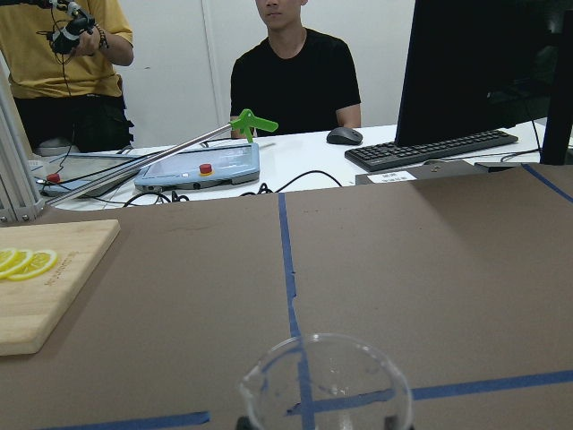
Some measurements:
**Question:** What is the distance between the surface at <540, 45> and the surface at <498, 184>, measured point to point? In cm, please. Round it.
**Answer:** 29

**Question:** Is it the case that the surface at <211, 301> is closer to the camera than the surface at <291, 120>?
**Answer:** yes

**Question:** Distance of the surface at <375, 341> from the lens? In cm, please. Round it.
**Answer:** 36

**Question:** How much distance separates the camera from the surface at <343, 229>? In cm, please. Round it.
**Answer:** 55

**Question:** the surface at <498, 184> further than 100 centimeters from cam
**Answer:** no

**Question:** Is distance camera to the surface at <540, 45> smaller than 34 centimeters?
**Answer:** no

